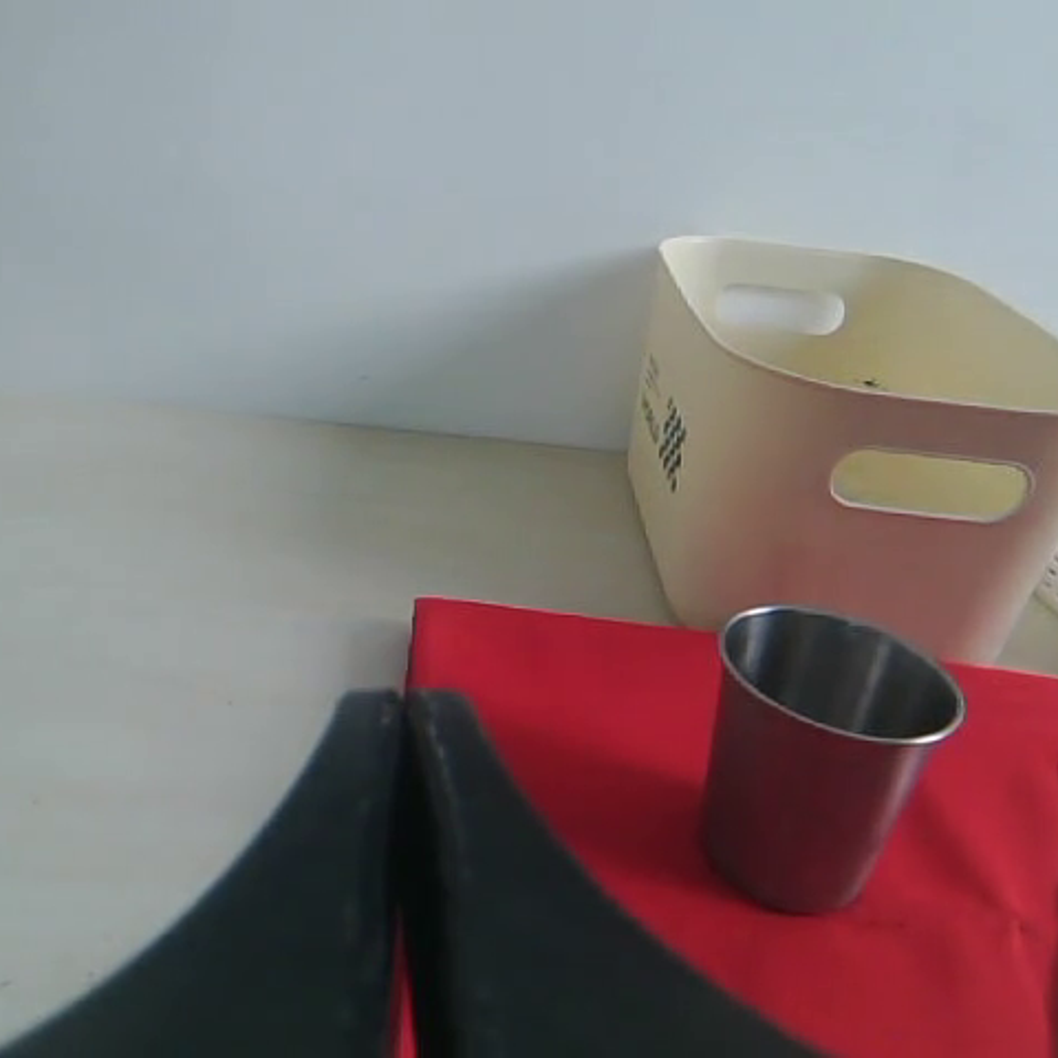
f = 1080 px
Length of the cup near (821, 752) (longest side)? Answer in a sentence.

I make the cup near (821, 752) about 9.9 centimetres.

